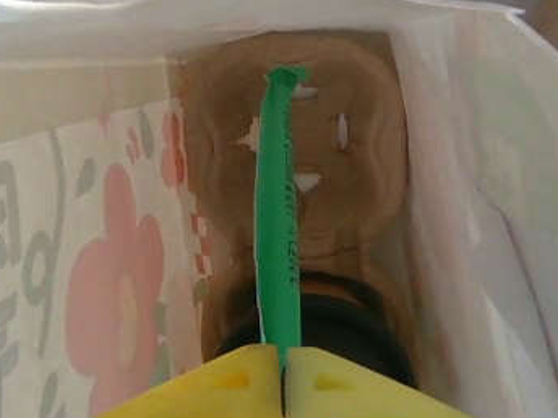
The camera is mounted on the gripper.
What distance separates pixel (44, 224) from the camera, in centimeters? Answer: 17.5
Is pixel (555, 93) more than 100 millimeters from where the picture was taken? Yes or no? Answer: no
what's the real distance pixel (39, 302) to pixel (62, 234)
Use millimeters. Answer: 22
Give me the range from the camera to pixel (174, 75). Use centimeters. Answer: 30.9
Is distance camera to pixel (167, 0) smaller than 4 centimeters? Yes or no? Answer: no
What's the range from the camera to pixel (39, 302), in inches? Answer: 6.8
